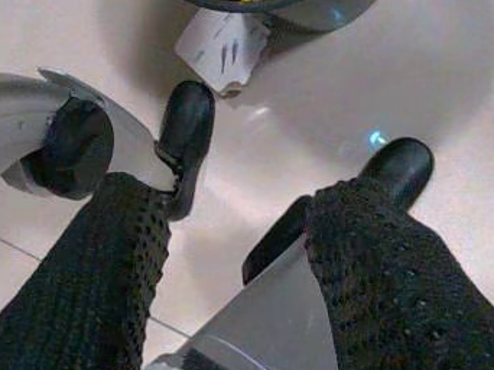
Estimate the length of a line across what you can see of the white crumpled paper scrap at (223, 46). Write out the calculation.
Actual span ≈ 9.7 cm
Edges: (186, 24), (256, 66)
Span in the image = √((256 − 186)² + (66 − 24)²) = 82 px
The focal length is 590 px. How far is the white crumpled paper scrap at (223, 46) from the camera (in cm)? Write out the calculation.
Depth = focal length × actual span ÷ span in the image = 590 × 9.7 ÷ 82 = 69.8 cm
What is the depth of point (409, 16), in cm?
64.0
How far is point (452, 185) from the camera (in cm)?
63.0
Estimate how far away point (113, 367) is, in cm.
6.2
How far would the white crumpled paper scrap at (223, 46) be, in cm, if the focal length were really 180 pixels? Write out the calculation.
Depth = focal length × actual span ÷ span in the image = 180 × 9.7 ÷ 82 = 21.3 cm
